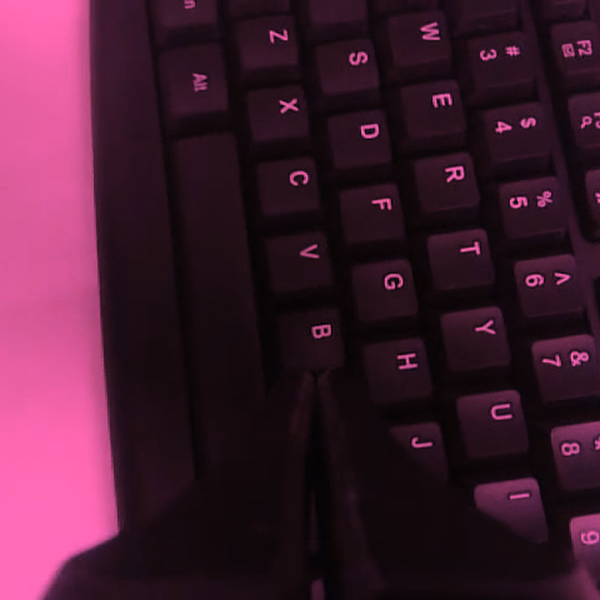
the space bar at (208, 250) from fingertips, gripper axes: Left 0.025 m, up 0.027 m, forward 0.041 m
